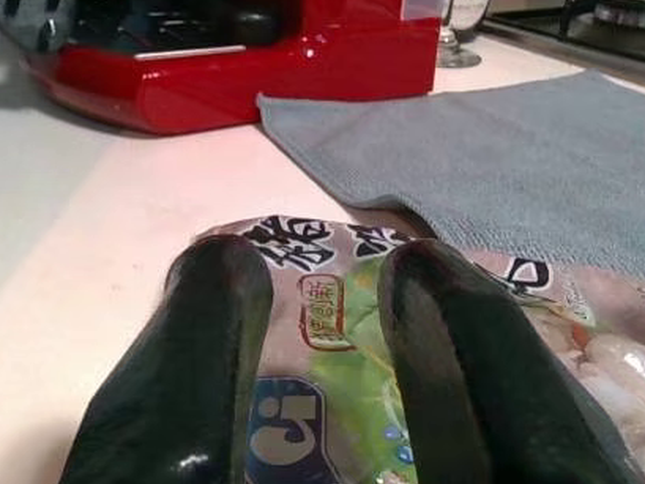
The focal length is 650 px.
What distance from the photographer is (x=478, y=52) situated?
54.4 cm

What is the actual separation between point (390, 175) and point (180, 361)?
0.25 meters

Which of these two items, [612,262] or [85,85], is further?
[85,85]

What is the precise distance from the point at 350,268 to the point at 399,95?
0.25 meters

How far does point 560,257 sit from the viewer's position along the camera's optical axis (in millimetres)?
254

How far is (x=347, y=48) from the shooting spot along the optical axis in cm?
37.9

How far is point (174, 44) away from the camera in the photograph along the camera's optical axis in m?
0.35

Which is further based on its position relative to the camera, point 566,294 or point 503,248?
point 503,248

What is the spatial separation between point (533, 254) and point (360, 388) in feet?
0.44

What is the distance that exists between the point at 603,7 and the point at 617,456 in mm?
631

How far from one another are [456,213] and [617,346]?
0.427ft

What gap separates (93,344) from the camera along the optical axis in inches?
7.76

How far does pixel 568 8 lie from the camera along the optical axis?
593 mm

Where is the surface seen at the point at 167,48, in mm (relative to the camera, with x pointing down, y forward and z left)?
(-107, 344, 86)

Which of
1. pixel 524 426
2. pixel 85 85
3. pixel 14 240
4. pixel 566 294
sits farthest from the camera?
pixel 85 85

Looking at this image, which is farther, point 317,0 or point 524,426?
point 317,0

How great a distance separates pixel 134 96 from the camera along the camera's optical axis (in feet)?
1.06

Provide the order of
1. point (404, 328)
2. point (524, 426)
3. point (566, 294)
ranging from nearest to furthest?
point (524, 426) < point (404, 328) < point (566, 294)

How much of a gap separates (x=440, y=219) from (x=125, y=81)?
6.93 inches

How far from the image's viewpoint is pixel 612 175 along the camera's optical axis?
32.6 centimetres

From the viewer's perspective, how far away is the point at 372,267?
0.19 metres

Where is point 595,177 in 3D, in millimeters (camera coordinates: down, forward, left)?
(-32, 323, -133)

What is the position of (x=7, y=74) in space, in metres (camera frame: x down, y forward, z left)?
(-0.113, 0.413, 0.214)
